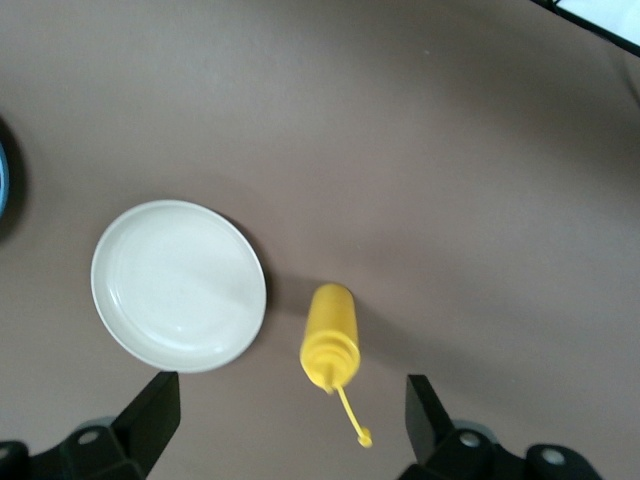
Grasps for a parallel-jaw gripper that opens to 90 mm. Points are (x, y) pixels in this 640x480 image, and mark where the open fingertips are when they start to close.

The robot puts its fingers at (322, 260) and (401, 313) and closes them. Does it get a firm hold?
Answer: No

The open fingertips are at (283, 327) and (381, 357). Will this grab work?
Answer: Yes

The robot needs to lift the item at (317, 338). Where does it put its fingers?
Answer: [[288, 369], [382, 360]]

